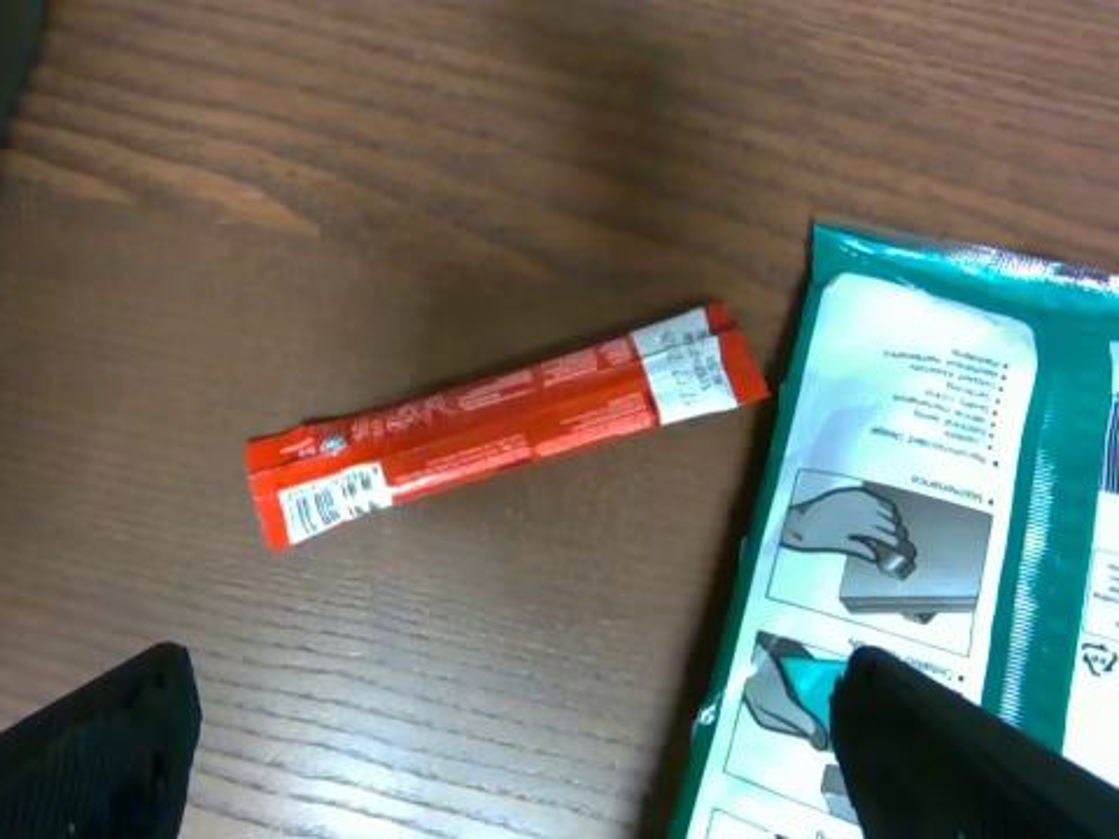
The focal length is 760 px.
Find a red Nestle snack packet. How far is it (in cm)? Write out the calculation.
Position in the image: (355, 464)
Opposite edges: (255, 497), (745, 346)
Apparent size = √((745 − 255)² + (497 − 346)²) = 513 px
Physical size ≈ 15.7 cm
Distance = focal length × physical size / apparent size = 760 × 15.7 / 513 = 23.3 cm
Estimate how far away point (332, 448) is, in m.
0.231
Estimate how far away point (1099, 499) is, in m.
0.198
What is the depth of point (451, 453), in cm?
22.8
